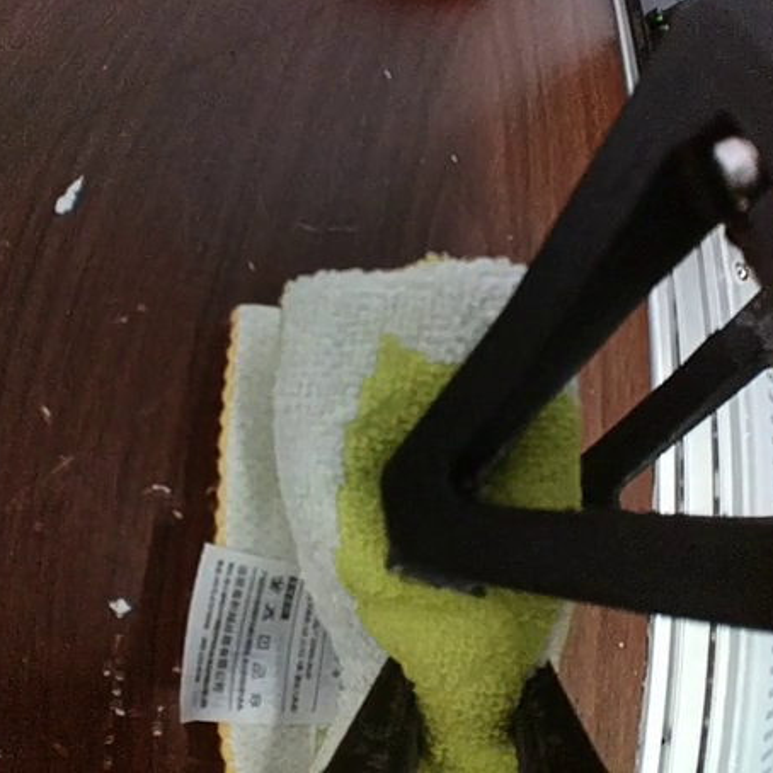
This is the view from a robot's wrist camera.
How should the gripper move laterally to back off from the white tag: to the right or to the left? Right.
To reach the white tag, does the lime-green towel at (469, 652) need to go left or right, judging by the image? Left.
